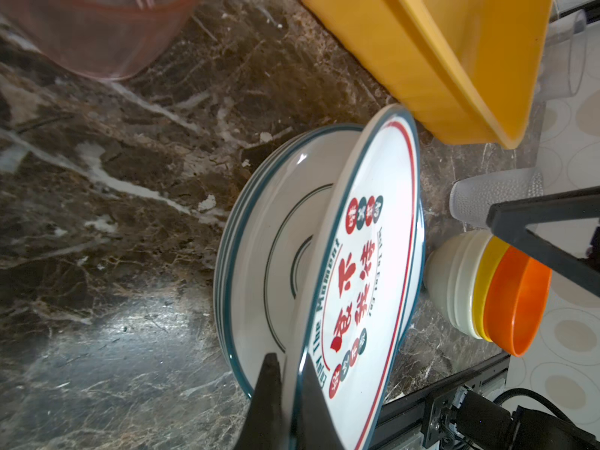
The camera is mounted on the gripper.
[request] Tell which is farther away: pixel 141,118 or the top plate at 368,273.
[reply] top plate at 368,273
